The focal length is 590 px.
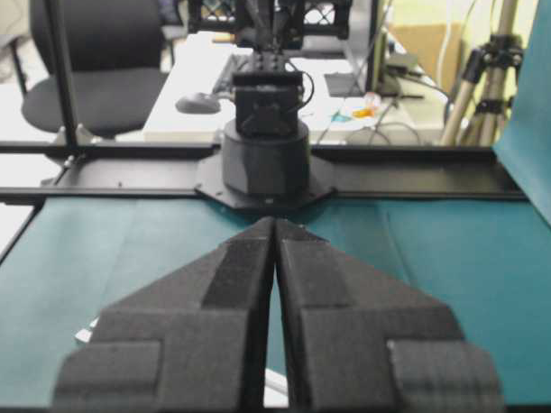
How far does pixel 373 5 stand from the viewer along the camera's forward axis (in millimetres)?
1224

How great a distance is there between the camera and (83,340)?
1.791ft

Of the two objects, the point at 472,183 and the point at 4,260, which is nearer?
the point at 4,260

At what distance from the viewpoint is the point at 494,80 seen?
3.465 ft

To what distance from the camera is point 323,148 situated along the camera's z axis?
95.2cm

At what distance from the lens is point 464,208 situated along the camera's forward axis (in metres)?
0.811

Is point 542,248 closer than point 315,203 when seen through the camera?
Yes

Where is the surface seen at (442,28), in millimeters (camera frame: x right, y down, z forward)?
(672, -718, 2380)

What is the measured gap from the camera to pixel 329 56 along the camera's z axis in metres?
1.610

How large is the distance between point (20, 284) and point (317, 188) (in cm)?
39.7

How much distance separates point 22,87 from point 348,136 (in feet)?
4.780

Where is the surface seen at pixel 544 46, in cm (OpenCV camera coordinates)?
(37.1, -22.1, 81.5)

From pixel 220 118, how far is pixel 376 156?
381 millimetres

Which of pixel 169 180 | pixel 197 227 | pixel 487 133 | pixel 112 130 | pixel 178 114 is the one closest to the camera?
pixel 197 227

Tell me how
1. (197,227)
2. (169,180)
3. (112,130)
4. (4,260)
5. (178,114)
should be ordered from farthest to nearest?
(112,130), (178,114), (169,180), (197,227), (4,260)

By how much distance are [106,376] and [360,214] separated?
28.60 inches

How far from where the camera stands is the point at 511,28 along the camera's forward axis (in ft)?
3.327

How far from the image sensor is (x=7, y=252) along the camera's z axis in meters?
0.694

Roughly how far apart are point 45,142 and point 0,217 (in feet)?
0.719

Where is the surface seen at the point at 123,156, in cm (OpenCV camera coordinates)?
(-24.4, -8.0, 93.7)

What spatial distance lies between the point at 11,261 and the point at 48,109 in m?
1.332

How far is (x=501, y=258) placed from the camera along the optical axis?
704 mm

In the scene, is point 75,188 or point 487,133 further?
point 487,133
